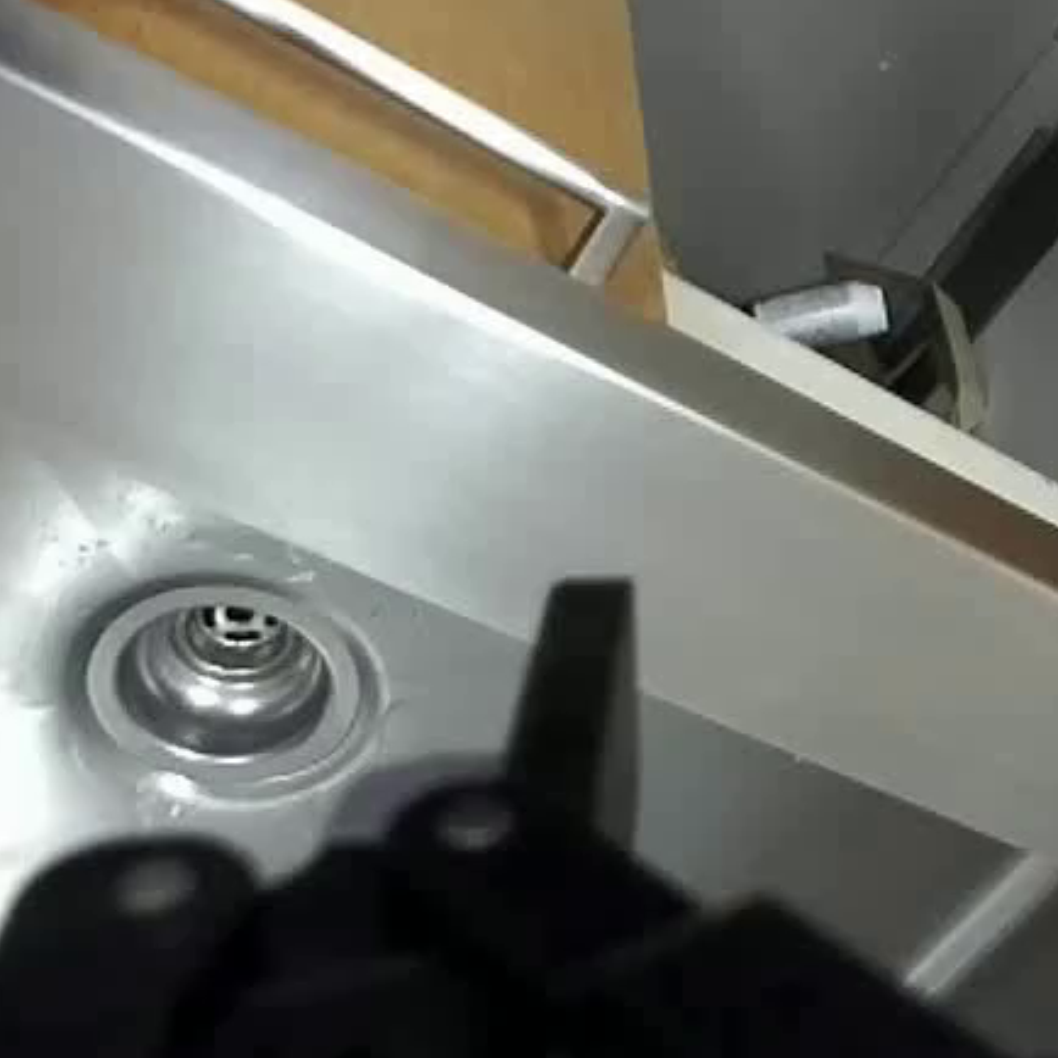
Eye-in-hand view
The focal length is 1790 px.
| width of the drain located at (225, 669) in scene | 12 centimeters |
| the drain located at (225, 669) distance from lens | 76 centimeters |
